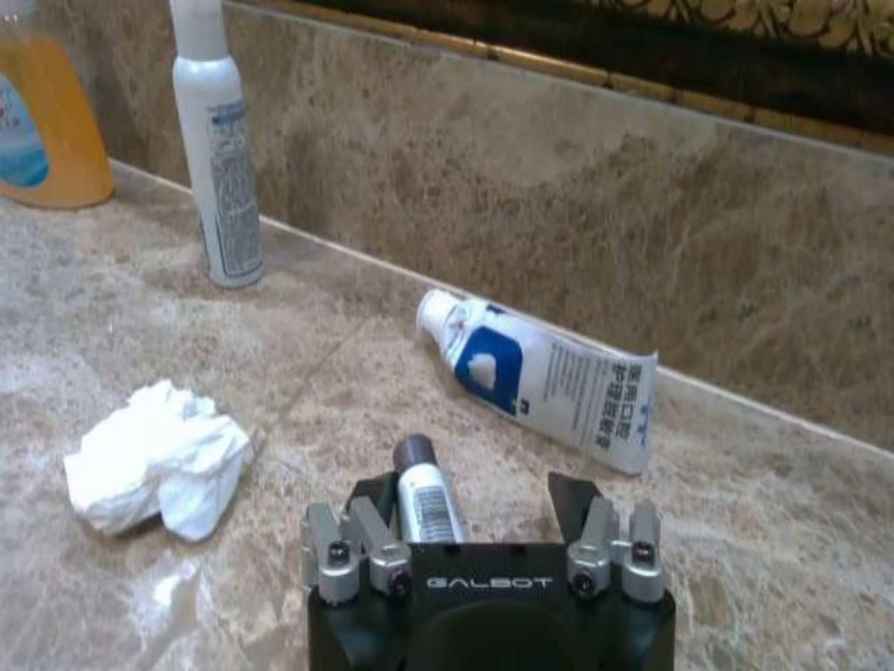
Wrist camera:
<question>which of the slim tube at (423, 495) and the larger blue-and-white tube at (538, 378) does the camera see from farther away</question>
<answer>I think the larger blue-and-white tube.</answer>
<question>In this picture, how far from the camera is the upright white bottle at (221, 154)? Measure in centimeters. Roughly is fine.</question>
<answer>About 28 cm from the camera.</answer>
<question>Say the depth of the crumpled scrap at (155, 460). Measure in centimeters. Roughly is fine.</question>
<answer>20 cm, roughly.</answer>
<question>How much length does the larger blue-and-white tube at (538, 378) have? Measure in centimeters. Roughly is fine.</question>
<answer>I'd guess 12 cm.</answer>
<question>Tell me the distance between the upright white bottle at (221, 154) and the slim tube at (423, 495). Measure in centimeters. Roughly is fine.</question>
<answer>Straight line: 21 cm.</answer>
